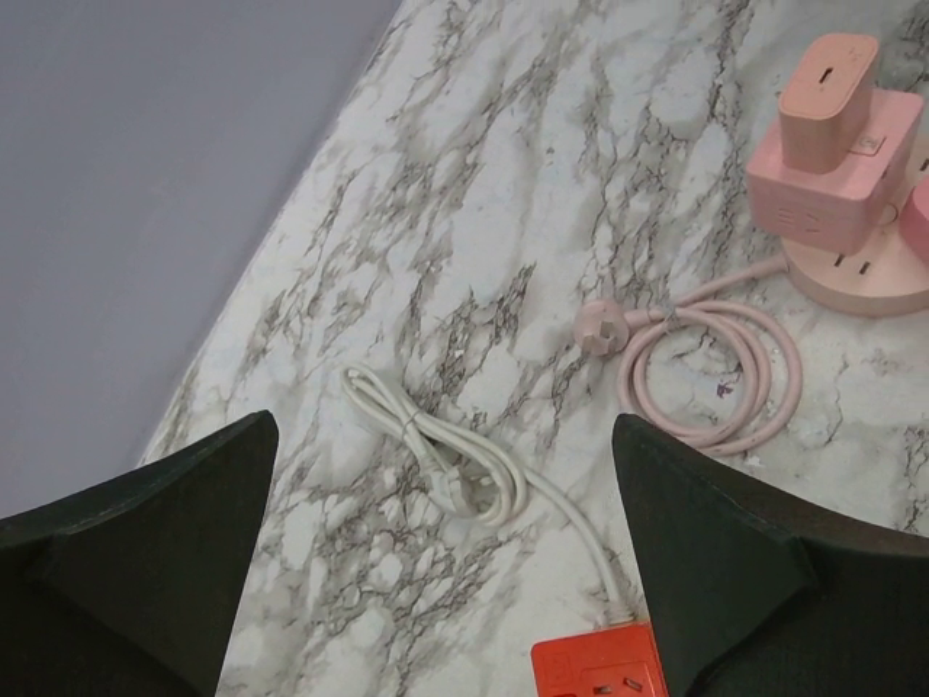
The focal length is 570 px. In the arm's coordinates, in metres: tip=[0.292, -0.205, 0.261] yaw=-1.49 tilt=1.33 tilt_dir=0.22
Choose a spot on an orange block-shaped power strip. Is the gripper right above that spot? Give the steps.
Orange block-shaped power strip: pixel (614, 661)
Where the gripper would land: (654, 528)
Gap right in the picture: about -0.006 m
Gap up in the picture: about -0.066 m
Picture right, in the arm's axes = (cos(yaw), sin(yaw)) = (cos(-1.49), sin(-1.49)) = (0.081, -0.997)
Picture up, in the arm's axes = (-sin(yaw), cos(yaw)) = (0.997, 0.081)
Move = gap right * picture right + gap up * picture up = -0.006 * (0.081, -0.997) + (-0.066) * (0.997, 0.081) = (-0.066, 0.001) m
New position = tip + move = (0.292, -0.205) + (-0.066, 0.001) = (0.226, -0.204) m
Distance to move = sqrt((-0.066)^2 + 0.001^2) = 0.066 m
Lined up (within 0.02 m)? 0.066 >= 0.02, so no
